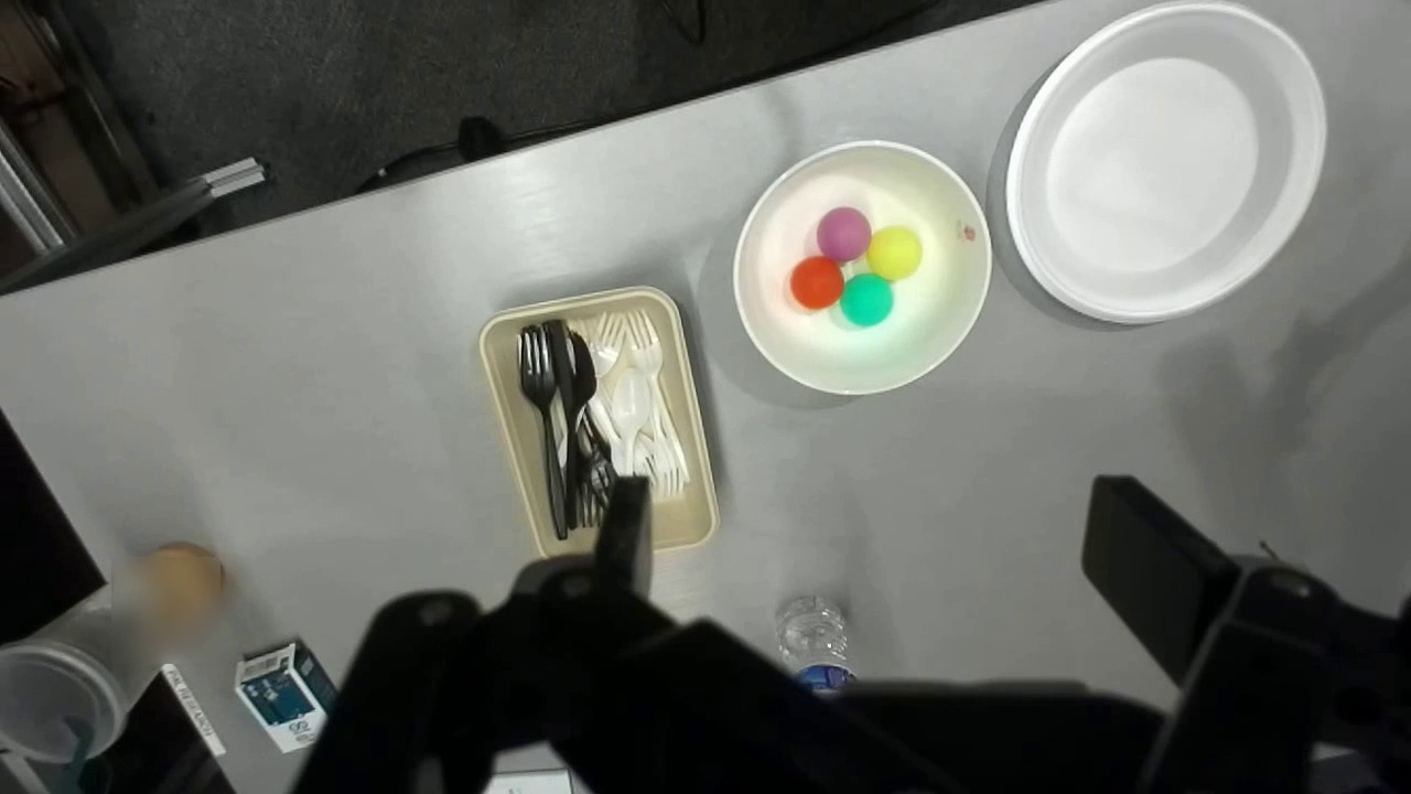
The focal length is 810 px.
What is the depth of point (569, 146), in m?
0.599
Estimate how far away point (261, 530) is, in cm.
72.2
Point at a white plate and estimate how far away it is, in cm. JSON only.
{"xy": [1302, 167], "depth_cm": 58.1}
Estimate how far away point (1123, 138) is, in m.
0.593
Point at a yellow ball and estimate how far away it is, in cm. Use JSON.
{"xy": [894, 255], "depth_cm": 58.6}
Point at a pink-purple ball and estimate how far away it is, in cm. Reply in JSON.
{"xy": [844, 235], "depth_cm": 58.4}
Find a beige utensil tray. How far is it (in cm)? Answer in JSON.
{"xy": [703, 503], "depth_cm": 67.9}
